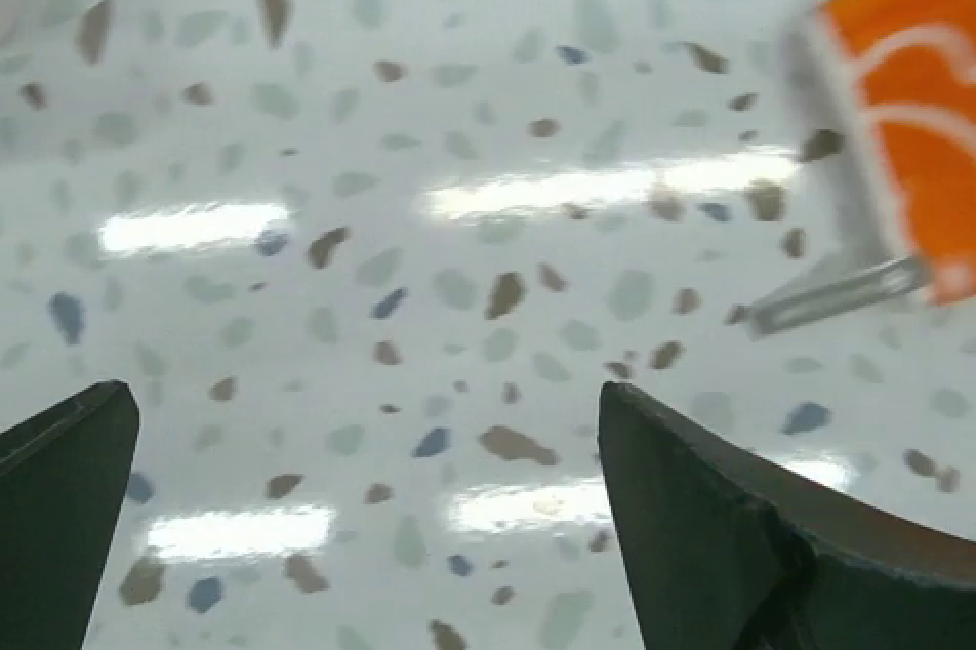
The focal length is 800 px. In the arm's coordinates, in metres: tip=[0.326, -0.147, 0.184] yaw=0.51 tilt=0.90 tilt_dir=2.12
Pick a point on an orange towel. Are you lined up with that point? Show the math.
Orange towel: at (938, 44)
Spot straight below the gripper: (400, 353)
Error right in the image ≈ 0.198 m
Error up in the image ≈ 0.115 m
Image right, in the arm's axes = (cos(yaw), sin(yaw)) = (cos(0.51), sin(0.51)) = (0.873, 0.488)
Image up, in the arm's axes = (-sin(yaw), cos(yaw)) = (-0.488, 0.873)
Move = error right × image right + error up × image up = 0.198 × (0.873, 0.488) + 0.115 × (-0.488, 0.873) = (0.117, 0.197) m
Target = tip + move = (0.326, -0.147) + (0.117, 0.197) = (0.443, 0.050) m
Distance to move = √(0.117² + 0.197²) = 0.229 m
Lined up (within 0.02 m)? 0.229 ≥ 0.02, so no
